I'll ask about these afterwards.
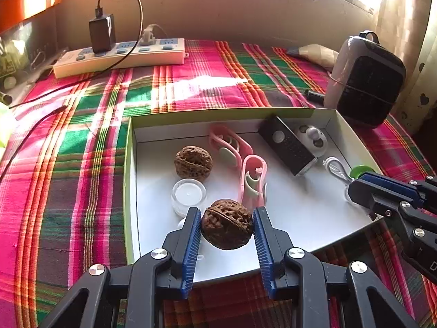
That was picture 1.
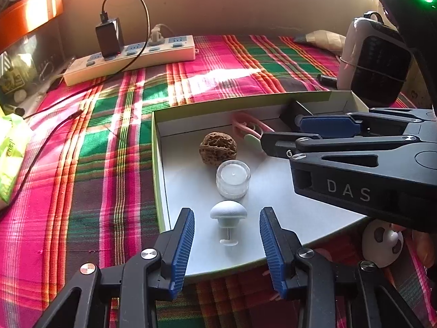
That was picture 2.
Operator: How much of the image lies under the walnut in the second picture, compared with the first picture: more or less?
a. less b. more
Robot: b
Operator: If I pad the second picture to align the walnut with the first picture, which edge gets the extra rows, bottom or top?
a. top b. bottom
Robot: a
